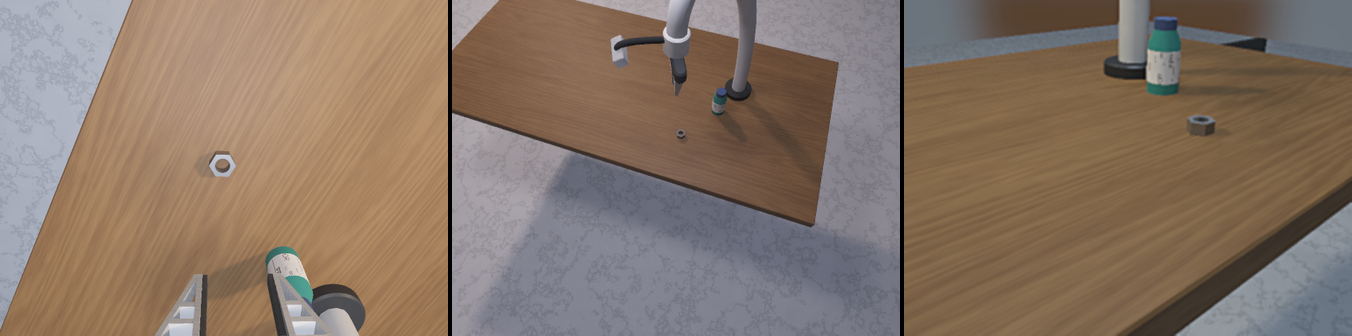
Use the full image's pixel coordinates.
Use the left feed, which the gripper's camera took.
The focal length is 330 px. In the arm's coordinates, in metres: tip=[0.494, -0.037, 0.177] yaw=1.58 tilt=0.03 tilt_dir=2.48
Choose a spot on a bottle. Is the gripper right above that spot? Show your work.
Bottle: at (290, 270)
Going straight down, the gripper lands at: (222, 147)
Offset right in the image ≈ 0.077 m
Offset up in the image ≈ -0.134 m
Image right, in the arm's axes = (cos(yaw), sin(yaw)) = (cos(1.58), sin(1.58)) = (-0.009, 1.000)
Image up, in the arm's axes = (-sin(yaw), cos(yaw)) = (-1.000, -0.009)
Move = offset right * image right + offset up * image up = 0.077 * (-0.009, 1.000) + (-0.134) * (-1.000, -0.009) = (0.133, 0.078) m
Goal = tip + move = (0.494, -0.037) + (0.133, 0.078) = (0.627, 0.041) m
Length of the move = sqrt(0.133^2 + 0.078^2) = 0.154 m
Lined up (within 0.02 m)? 0.154 >= 0.02, so no
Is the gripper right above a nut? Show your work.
Nut: at (223, 171)
Going straight down, the gripper lands at: (222, 147)
Offset right in the image ≈ 0.002 m
Offset up in the image ≈ -0.026 m
Image right, in the arm's axes = (cos(yaw), sin(yaw)) = (cos(1.58), sin(1.58)) = (-0.009, 1.000)
Image up, in the arm's axes = (-sin(yaw), cos(yaw)) = (-1.000, -0.009)
Move = offset right * image right + offset up * image up = 0.002 * (-0.009, 1.000) + (-0.026) * (-1.000, -0.009) = (0.026, 0.002) m
Goal = tip + move = (0.494, -0.037) + (0.026, 0.002) = (0.520, -0.035) m
Length of the move = sqrt(0.026^2 + 0.002^2) = 0.026 m
Lined up (within 0.02 m)? 0.026 >= 0.02, so no
